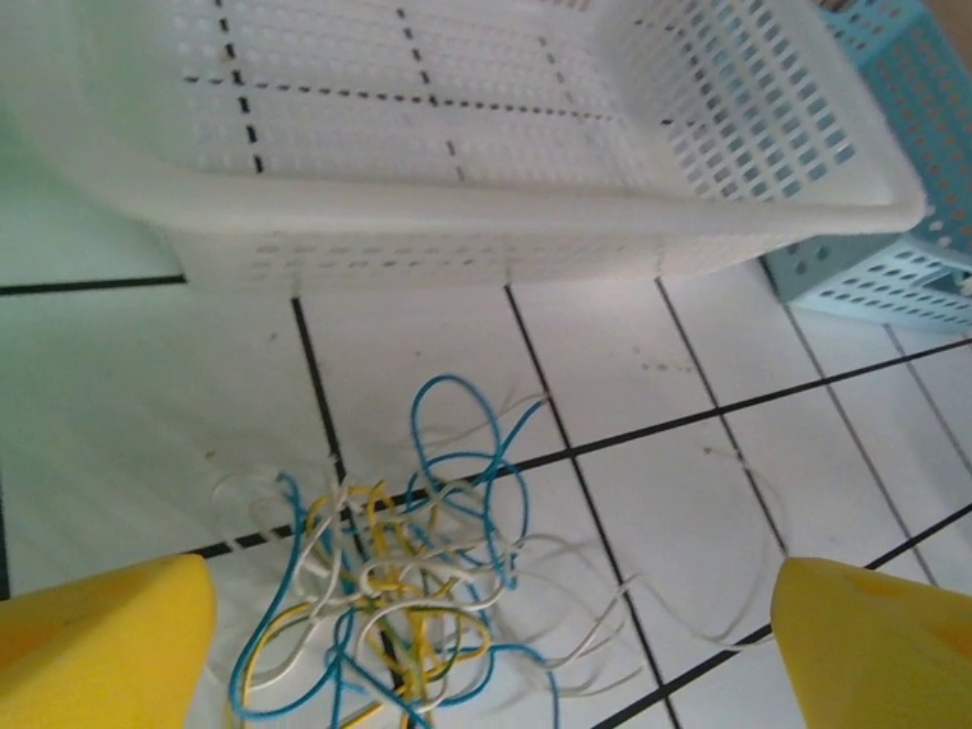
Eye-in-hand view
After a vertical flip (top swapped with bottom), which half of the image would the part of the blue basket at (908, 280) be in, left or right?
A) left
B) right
B) right
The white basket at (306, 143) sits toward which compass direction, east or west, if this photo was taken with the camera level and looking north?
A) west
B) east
A) west
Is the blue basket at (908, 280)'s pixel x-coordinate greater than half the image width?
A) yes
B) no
A) yes
